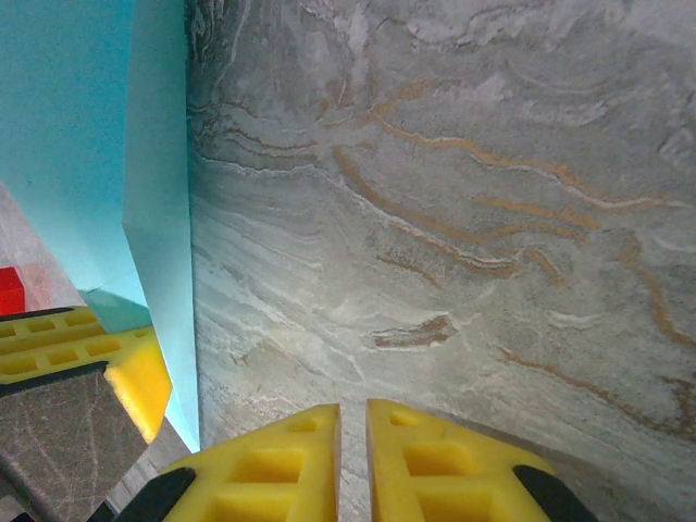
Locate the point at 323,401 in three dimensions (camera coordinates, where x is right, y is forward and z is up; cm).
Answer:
(-0.8, 13.0, -4.3)

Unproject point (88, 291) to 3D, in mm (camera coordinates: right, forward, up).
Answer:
(-94, 152, -11)

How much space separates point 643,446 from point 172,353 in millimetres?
146

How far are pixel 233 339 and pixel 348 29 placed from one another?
0.367 feet

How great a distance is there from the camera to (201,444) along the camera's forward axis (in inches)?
7.74

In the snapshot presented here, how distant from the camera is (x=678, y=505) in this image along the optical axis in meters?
0.072

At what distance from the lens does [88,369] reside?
130 millimetres

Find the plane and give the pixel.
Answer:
[65, 141]

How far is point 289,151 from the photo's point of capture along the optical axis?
0.390 feet

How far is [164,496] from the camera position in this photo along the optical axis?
5.7cm

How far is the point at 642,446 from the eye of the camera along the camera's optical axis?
73mm

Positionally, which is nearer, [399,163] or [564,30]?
[564,30]

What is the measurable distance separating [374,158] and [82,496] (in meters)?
0.137

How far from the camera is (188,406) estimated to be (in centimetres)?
17.9

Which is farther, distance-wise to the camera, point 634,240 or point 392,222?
point 392,222

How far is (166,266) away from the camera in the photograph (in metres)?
0.153

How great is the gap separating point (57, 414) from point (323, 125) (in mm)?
113

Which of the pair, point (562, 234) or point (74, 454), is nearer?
point (562, 234)
